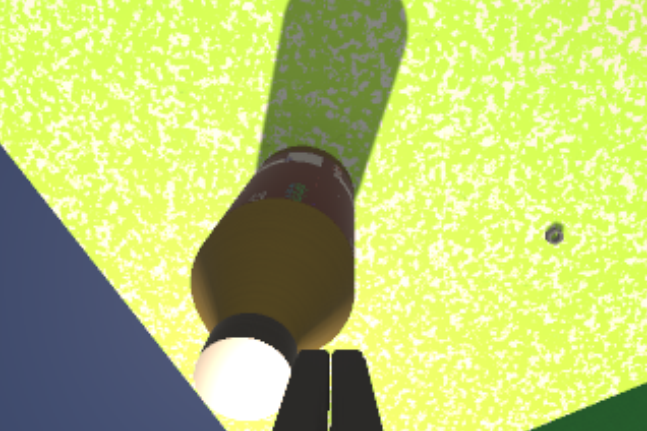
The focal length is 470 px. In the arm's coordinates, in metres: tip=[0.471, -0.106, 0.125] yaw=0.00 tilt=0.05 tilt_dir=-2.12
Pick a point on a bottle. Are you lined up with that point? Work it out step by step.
Bottle: at (273, 279)
Where the gripper would land: (345, 158)
Gap right in the image ≈ -0.022 m
Gap up in the image ≈ -0.007 m
Image right, in the arm's axes = (cos(yaw), sin(yaw)) = (cos(0.00), sin(0.00)) = (1.000, 0.000)
Image up, in the arm's axes = (-sin(yaw), cos(yaw)) = (0.000, 1.000)
Move = gap right * image right + gap up * image up = -0.022 * (1.000, 0.000) + (-0.007) * (0.000, 1.000) = (-0.022, -0.007) m
New position = tip + move = (0.471, -0.106) + (-0.022, -0.007) = (0.449, -0.113) m
Distance to move = sqrt((-0.022)^2 + (-0.007)^2) = 0.023 m
Lined up (within 0.02 m)? 0.023 >= 0.02, so no
